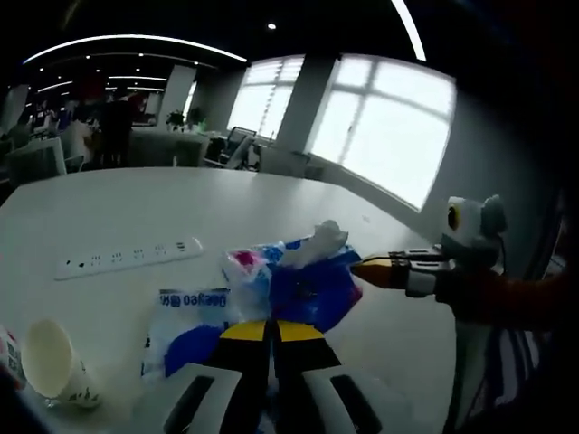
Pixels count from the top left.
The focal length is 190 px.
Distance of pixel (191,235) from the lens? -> That's 34.9 centimeters.
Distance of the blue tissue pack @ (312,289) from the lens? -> That's 13.7 centimeters.
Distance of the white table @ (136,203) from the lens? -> That's 37.8 centimeters.
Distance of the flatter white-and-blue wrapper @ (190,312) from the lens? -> That's 20.1 centimeters.
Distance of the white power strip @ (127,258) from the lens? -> That's 24.2 centimeters.
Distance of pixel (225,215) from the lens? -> That's 44.7 centimeters.
